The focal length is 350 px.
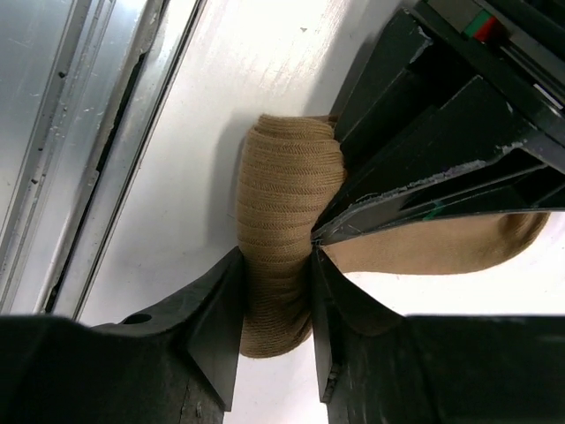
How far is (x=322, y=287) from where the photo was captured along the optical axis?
10.2 centimetres

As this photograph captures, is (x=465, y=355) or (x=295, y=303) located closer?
(x=465, y=355)

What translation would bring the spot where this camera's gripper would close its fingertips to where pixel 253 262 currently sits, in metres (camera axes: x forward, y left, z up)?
(-0.022, 0.008, -0.001)

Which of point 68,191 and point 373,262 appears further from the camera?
point 373,262

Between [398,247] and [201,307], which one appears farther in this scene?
[398,247]

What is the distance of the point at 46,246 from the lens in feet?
0.439

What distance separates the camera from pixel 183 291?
96 millimetres

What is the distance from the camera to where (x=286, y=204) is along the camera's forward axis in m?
0.117

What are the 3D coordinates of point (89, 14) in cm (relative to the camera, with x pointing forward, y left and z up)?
(11.0, 6.4, 6.3)

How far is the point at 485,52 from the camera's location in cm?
8.8

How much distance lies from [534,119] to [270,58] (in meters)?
0.091

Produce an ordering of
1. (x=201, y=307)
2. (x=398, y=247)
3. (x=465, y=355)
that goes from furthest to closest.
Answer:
(x=398, y=247) > (x=201, y=307) > (x=465, y=355)

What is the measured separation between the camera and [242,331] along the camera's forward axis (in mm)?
133

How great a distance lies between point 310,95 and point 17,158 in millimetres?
110

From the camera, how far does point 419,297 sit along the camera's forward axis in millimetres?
209

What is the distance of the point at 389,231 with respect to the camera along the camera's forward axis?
170mm

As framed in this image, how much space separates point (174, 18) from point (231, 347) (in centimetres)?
11.1

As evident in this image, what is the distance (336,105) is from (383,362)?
0.411ft

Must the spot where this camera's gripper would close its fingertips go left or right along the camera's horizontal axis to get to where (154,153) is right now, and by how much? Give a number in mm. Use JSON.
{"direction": "left", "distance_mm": 47}

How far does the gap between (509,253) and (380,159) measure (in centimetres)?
13.2

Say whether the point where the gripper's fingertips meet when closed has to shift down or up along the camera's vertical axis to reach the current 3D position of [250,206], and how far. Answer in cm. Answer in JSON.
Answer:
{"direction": "up", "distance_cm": 2.0}

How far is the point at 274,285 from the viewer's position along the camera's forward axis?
0.128 meters

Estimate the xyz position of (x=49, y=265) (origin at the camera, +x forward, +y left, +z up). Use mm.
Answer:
(137, 96, -22)

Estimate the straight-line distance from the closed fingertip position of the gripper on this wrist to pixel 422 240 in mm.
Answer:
81

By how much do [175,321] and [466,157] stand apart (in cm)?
8.0

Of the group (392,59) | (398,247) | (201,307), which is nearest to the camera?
(201,307)

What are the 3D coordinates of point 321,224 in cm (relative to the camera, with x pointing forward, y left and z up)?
(12.8, -1.2, -0.5)
